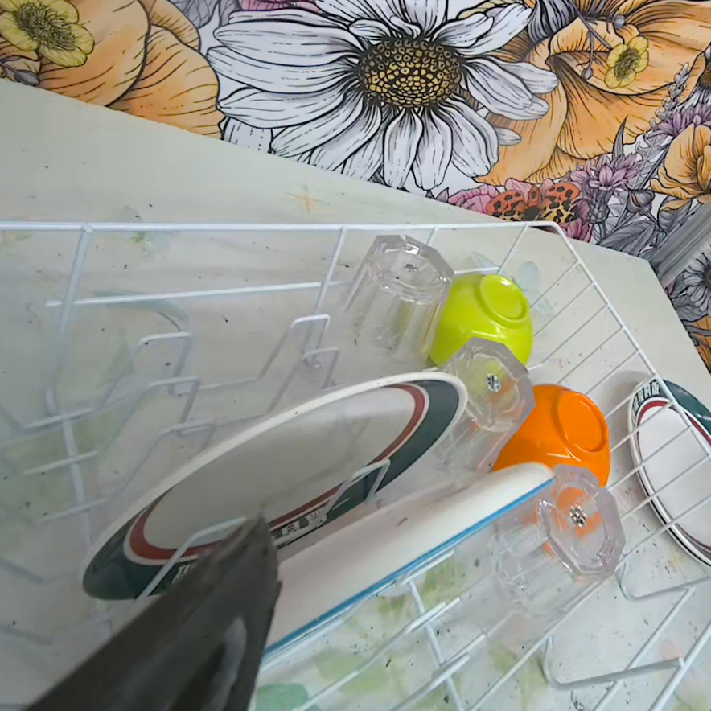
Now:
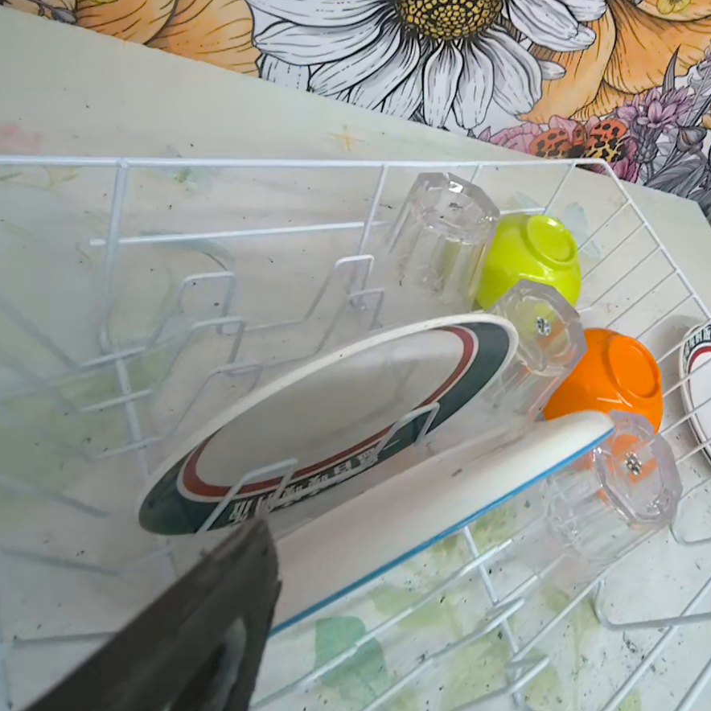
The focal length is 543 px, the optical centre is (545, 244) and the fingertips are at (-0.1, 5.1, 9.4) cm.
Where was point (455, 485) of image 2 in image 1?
[400, 533]
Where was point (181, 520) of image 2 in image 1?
[122, 586]
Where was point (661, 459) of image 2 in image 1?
[605, 511]
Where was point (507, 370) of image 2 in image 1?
[457, 426]
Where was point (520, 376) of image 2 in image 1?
[470, 431]
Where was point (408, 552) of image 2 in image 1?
[354, 597]
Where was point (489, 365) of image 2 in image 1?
[439, 422]
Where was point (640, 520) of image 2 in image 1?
[584, 572]
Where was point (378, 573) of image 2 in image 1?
[325, 618]
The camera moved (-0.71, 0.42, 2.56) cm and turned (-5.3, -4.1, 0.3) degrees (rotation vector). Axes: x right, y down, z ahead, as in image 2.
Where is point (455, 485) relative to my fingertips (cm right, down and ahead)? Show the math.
Match in image 1: (400, 533)
Lens distortion: small, but non-square pixels can throw off triangulation
Depth by eye ≈ 16.7 cm
Right of the camera ≈ -2.8 cm
Down from the camera ≈ 6.9 cm
Offset = (right, down, depth) - fingertips = (-2.8, 6.9, 16.7) - (-0.1, 5.1, 9.4) = (-2.7, 1.8, 7.3) cm
Between the fingers? no
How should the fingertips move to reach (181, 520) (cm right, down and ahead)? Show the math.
Match in image 1: (122, 586)
Lens distortion: small
Corrected for the turn = (122, 586) rotated by (5.3, 4.1, -0.3) degrees = (201, 507)
Disparity in x = 201 - 181 = 20 px
Pixels from centre = 201 - 545 = -344 px
Depth = (focal length * move right - pixels from centre * move ahead) / disparity = (543 * (-0.71) - (-344) * 2.56) / 20 = (-385.53 - (-880.64)) / 20 = 495.11 / 20 = 24.8 cm
Right of the camera ≈ -16.6 cm
Down from the camera ≈ 11.9 cm
Offset = (right, down, depth) - fingertips = (-16.6, 11.9, 24.8) - (-0.1, 5.1, 9.4) = (-16.5, 6.8, 15.4) cm
Between the fingers? no
